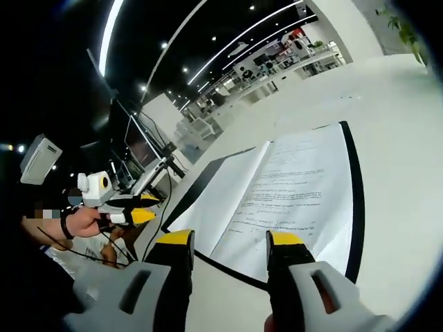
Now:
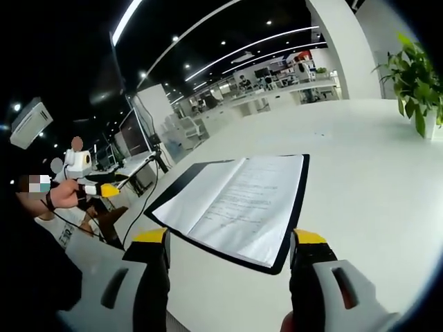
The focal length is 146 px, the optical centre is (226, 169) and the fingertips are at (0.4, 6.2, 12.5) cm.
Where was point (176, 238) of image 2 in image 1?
[198, 260]
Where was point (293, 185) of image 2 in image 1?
[343, 162]
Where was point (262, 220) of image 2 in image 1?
[316, 224]
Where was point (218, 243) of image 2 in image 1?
[253, 267]
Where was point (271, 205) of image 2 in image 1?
[323, 198]
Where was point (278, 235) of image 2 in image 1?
[345, 243]
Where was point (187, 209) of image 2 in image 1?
[208, 219]
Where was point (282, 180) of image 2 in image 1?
[325, 159]
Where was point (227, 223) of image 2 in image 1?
[263, 237]
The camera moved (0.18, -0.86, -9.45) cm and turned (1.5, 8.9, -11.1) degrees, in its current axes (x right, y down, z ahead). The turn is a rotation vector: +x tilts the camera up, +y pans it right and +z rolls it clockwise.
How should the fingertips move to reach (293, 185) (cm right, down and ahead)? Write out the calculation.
Match in image 1: (343, 162)
Lens distortion: too large to triangulate
Estimated depth ≈ 28.5 cm
Right of the camera ≈ 14.1 cm
Down from the camera ≈ 3.3 cm
From the fingertips = (right, down, depth) - fingertips = (14.1, 3.3, 28.5) - (0.4, 6.2, 12.5) = (13.7, -2.9, 16.0) cm
Is that point where the fingertips would close? no
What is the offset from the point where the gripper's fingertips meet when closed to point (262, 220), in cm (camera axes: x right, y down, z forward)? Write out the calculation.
Match in image 1: (316, 224)
Lens distortion: too large to triangulate
Estimated depth ≈ 23.9 cm
Right of the camera ≈ 6.2 cm
Down from the camera ≈ 9.0 cm
From the fingertips = (right, down, depth) - fingertips = (6.2, 9.0, 23.9) - (0.4, 6.2, 12.5) = (5.8, 2.8, 11.4) cm
Is that point where the fingertips would close? no
